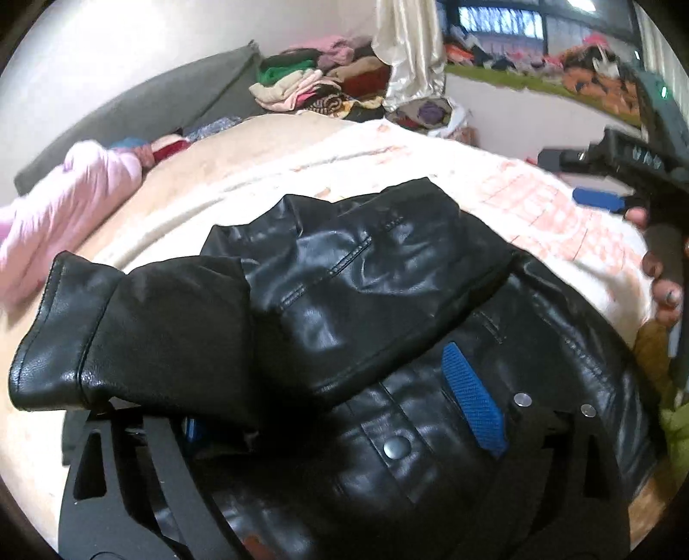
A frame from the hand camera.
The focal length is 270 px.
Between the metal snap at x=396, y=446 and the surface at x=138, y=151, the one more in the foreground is the metal snap at x=396, y=446.
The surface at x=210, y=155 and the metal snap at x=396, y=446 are 112 cm apart.
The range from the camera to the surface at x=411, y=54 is 128 cm.
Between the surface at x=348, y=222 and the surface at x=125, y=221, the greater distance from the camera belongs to the surface at x=125, y=221.
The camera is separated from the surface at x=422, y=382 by 17 cm.
